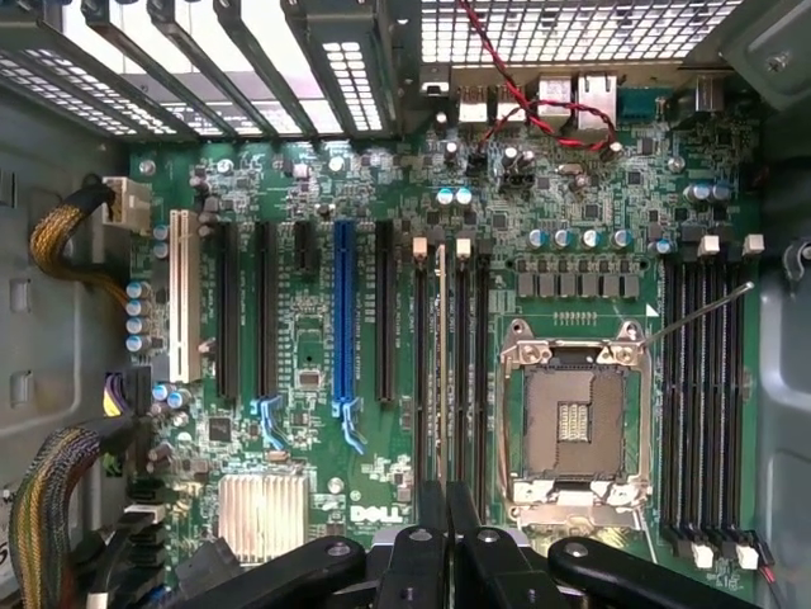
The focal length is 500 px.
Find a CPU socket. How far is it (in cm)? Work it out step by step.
Location: (577, 425)
Edges: (573, 516), (575, 340)
Size in pixels = sqrt((575 - 573)^2 + (516 - 340)^2) = 176 px
Physical size: about 8.7 cm
Distance = focal length * physical size / size in pixels = 500 * 8.7 / 176 = 24.7 cm
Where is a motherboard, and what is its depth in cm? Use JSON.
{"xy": [382, 166], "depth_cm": 25.6}
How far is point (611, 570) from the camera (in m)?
0.088
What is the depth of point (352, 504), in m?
0.259
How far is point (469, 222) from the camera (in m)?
0.254
